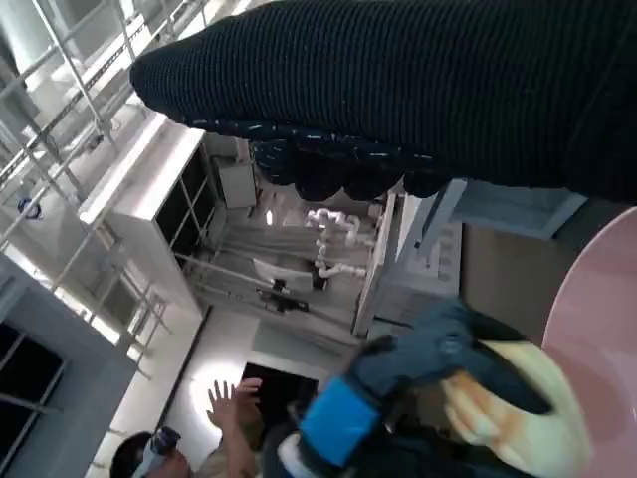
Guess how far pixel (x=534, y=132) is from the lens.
94 mm.

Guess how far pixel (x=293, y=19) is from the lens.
109 mm.

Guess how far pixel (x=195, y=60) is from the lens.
111 mm.

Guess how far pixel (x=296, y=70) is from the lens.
107 mm.

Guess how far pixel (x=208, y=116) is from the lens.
116 mm.

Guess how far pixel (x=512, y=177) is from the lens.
104 mm.

